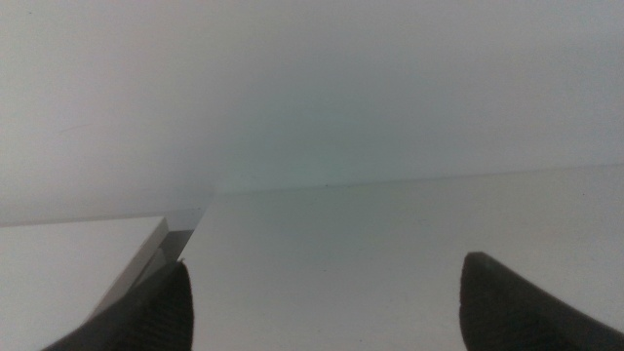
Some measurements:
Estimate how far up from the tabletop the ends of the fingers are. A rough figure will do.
~0.20 meters.

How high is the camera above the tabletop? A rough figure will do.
~0.27 meters.

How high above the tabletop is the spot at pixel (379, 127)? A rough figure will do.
~0.09 meters.

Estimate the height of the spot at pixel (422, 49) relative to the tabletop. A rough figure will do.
~0.19 meters.

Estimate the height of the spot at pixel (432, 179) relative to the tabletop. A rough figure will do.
~0.00 meters.

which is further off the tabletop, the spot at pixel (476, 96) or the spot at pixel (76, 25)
The spot at pixel (76, 25).

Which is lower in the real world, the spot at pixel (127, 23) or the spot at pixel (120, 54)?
The spot at pixel (120, 54).

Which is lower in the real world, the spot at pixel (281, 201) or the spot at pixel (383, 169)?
The spot at pixel (281, 201).

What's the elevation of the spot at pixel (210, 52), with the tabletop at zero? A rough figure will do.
~0.21 meters.

